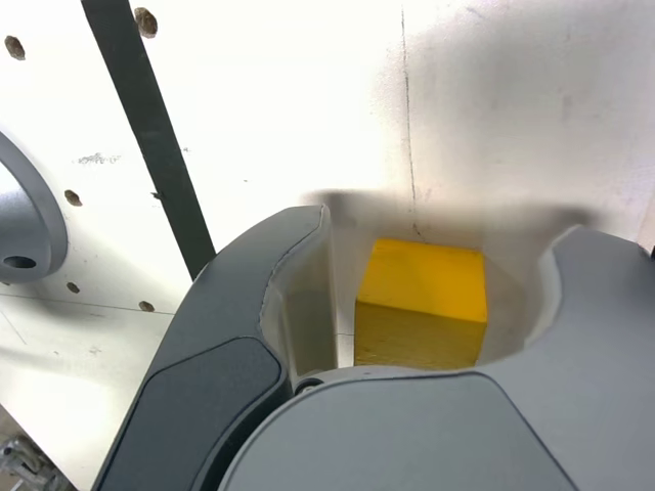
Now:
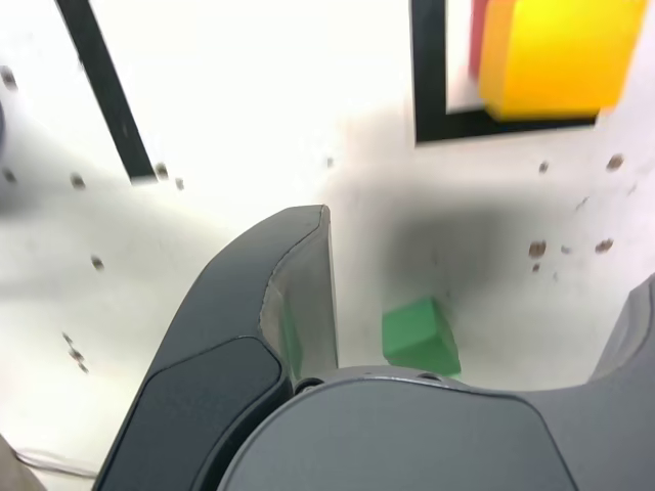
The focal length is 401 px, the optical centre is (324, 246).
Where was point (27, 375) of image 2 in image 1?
[88, 442]
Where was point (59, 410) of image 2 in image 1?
hidden
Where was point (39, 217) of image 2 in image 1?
[103, 327]
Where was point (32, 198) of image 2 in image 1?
[96, 311]
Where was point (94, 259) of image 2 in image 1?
hidden
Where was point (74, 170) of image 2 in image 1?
[143, 295]
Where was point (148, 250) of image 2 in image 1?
hidden
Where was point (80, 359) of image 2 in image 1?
hidden
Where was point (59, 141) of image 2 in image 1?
[128, 266]
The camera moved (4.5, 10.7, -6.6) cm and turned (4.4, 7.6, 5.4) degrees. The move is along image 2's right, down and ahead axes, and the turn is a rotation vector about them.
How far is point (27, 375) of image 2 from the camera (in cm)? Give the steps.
In image 1: (88, 442)
Lens distortion: small
Without the rotation = (88, 442) rotated by (-4.4, -7.6, -5.4) degrees = (21, 530)
Parallax in y = 530 − 375 = 155 px
Pixels from centre = 530 − 246 = 284 px
Depth = (focal length × move down − pixels from centre × move ahead) ÷ parallax = (401 × 10.7 − 284 × (-6.6)) ÷ 155 = (4290.7 − (-1874.4)) ÷ 155 = 6165.1 ÷ 155 = 39.8 cm
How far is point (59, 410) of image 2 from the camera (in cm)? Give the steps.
In image 1: hidden, so can't triangulate
Estimated depth ≈ 41.4 cm
